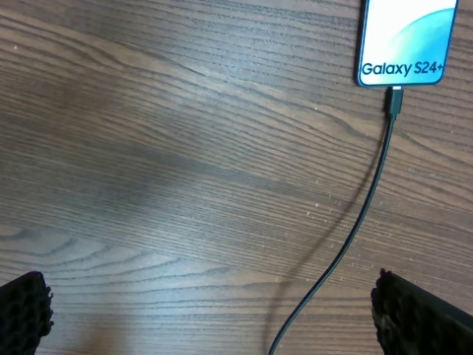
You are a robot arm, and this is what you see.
Query: Determine the lateral and vertical displacement of the end effector required to align it with the phone near [406, 40] in the gripper frame. (in cm) Roughly is fine.
Result: Right by 16 cm / up by 6 cm.
Query: How far ahead, along the approach direction, is the phone near [406, 40] from the gripper fingers? (in cm) Roughly is fine.
Result: 20 cm.
